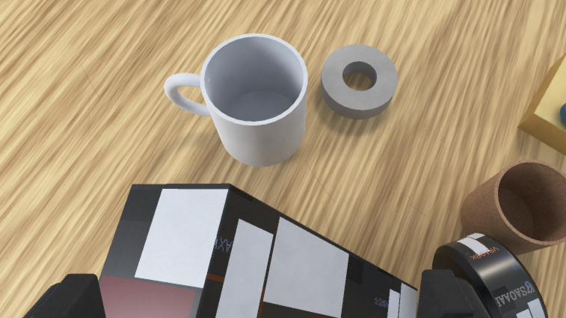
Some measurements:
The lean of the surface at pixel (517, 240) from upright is 0°.
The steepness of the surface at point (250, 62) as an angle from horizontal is 90°.
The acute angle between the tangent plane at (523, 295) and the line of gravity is 85°.
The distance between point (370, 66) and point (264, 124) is 146mm.
